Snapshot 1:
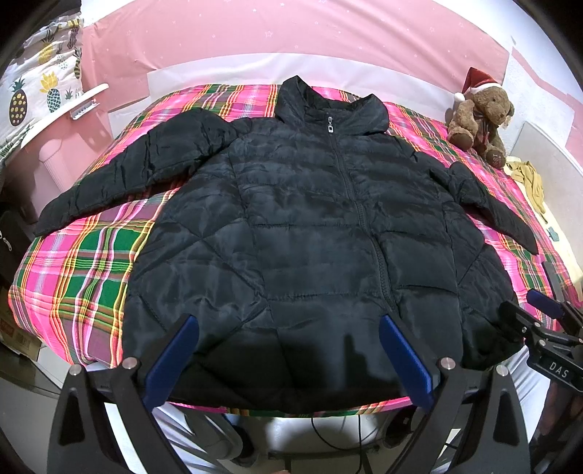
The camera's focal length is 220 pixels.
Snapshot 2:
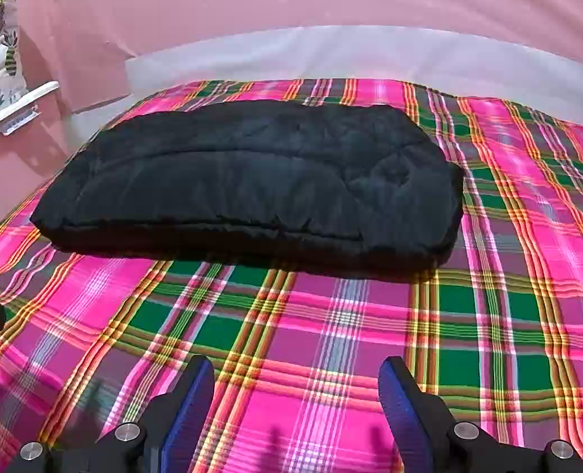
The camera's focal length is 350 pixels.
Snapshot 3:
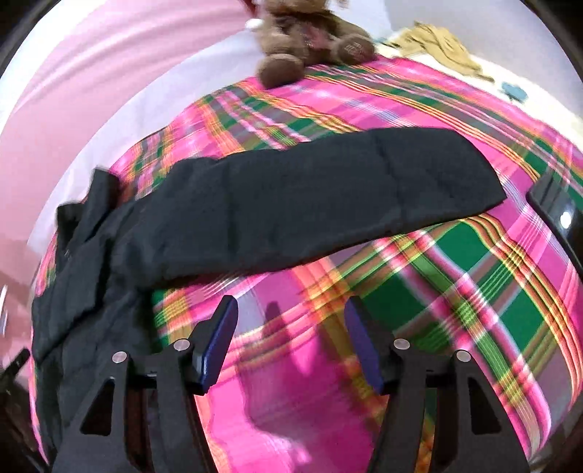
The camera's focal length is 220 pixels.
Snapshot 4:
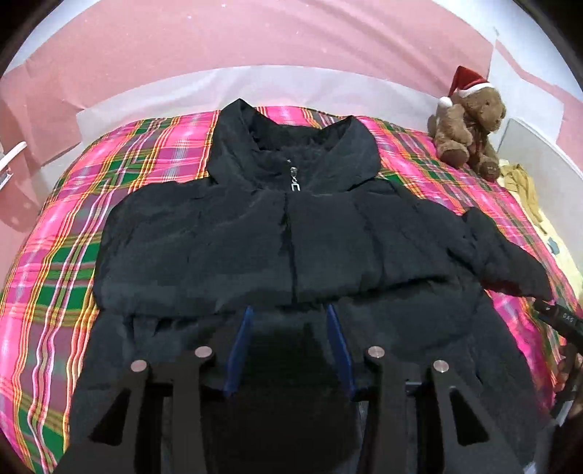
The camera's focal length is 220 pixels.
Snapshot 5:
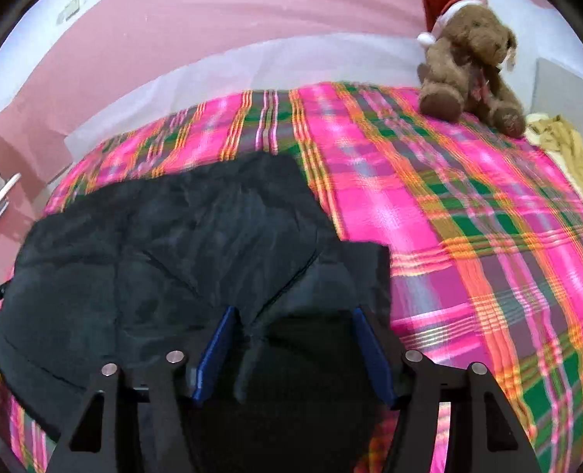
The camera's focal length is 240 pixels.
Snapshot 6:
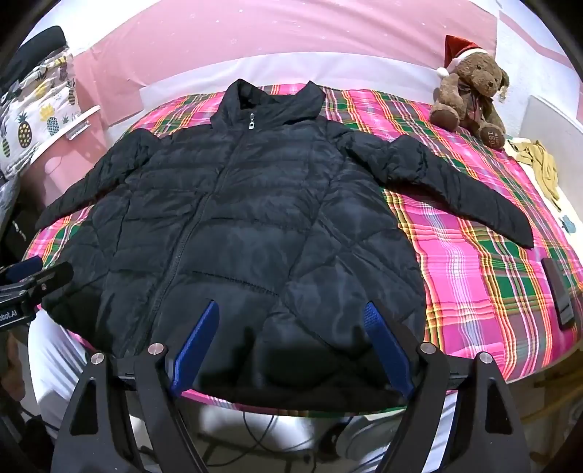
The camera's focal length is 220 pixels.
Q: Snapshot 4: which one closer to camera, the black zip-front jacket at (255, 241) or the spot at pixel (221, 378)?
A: Should be the spot at pixel (221, 378).
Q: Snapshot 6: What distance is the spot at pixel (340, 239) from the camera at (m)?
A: Its depth is about 0.233 metres.
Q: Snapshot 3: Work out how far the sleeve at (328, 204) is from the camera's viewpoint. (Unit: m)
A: The depth is 0.172 metres.
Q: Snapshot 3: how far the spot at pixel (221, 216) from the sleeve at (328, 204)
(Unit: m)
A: Roughly 0.086 metres in a straight line.
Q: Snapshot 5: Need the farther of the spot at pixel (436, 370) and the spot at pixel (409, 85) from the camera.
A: The spot at pixel (409, 85) sits farther back.
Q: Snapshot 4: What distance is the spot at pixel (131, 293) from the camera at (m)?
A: It's 0.170 metres away.
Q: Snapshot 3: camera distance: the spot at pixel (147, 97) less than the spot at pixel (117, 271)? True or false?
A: false
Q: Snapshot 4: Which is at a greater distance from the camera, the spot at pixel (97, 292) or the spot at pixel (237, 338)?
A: Looks like the spot at pixel (97, 292).
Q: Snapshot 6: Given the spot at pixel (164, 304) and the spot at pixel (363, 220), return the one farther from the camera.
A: The spot at pixel (363, 220) is more distant.
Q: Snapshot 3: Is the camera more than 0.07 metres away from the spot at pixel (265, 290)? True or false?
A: true
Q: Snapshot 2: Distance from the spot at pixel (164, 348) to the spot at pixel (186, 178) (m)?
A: Straight line: 0.162 metres.
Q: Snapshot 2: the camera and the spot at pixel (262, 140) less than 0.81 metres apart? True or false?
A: true
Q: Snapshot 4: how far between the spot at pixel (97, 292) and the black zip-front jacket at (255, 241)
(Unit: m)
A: Around 0.170 metres, point to point.
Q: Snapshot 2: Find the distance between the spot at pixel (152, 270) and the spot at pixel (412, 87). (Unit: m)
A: That's roughly 0.743 metres.
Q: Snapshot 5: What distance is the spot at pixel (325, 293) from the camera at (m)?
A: The depth is 0.126 metres.
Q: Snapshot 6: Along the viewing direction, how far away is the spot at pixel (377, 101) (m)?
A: 0.661 metres.
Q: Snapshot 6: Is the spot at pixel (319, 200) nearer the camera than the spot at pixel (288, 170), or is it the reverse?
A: It looks like the spot at pixel (319, 200) is nearer.
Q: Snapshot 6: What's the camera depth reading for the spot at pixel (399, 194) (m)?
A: 0.334 metres, roughly.
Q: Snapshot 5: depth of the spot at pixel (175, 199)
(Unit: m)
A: 0.180 metres from the camera.
